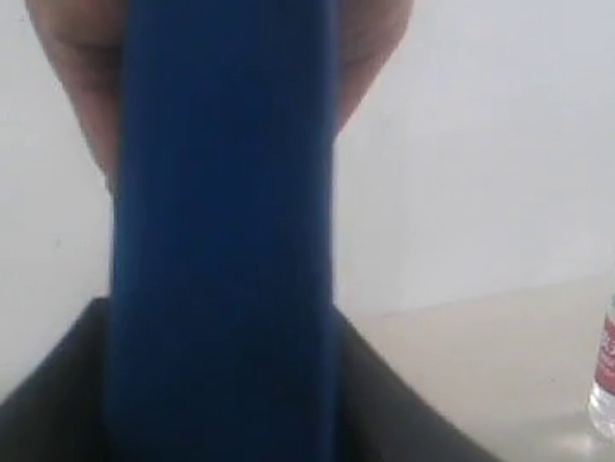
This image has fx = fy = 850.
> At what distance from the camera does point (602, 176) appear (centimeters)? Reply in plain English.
Along the camera's viewing axis, point (602, 176) is 83.3 centimeters out.
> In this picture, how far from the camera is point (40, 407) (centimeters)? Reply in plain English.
From the viewpoint of this photo, point (40, 407) is 8.2 centimeters away.
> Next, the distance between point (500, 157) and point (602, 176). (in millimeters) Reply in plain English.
The direct distance between point (500, 157) and point (602, 176) works out to 127 millimeters.
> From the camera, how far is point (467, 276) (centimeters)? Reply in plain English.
The distance between the lens and point (467, 276) is 80.1 centimeters.
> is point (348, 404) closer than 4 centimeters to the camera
No.
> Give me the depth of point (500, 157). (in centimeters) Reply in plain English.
Along the camera's viewing axis, point (500, 157) is 76.5 centimeters out.
